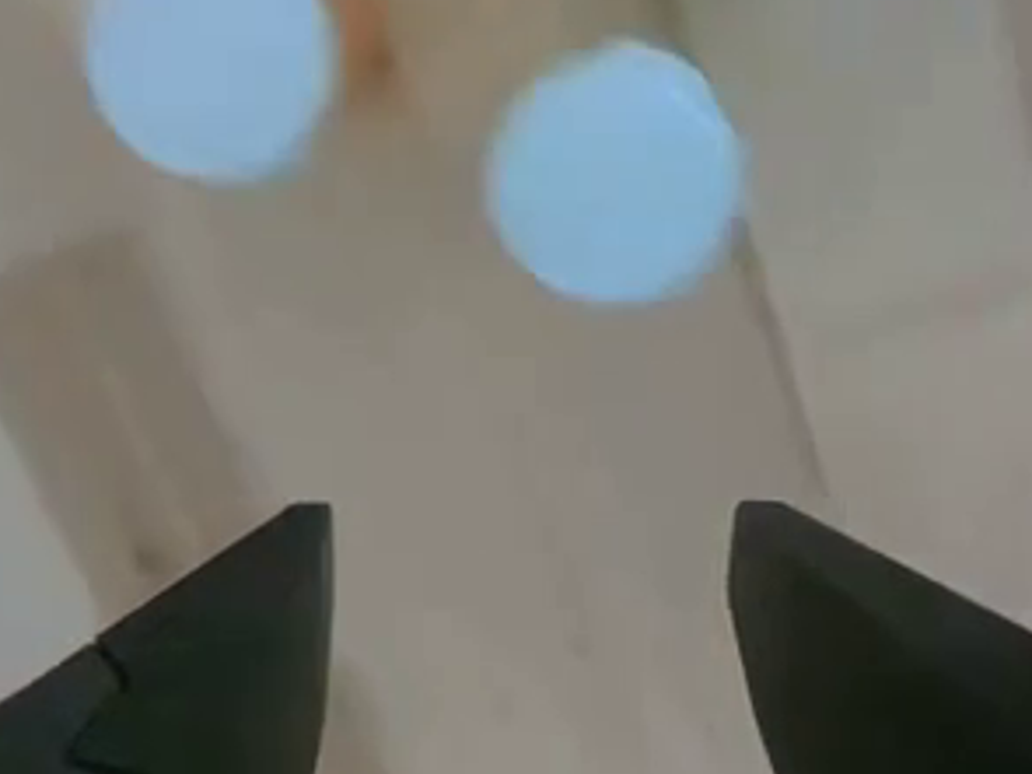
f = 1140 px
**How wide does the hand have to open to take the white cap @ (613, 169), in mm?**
26 millimetres

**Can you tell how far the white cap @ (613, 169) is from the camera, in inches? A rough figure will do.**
5 inches

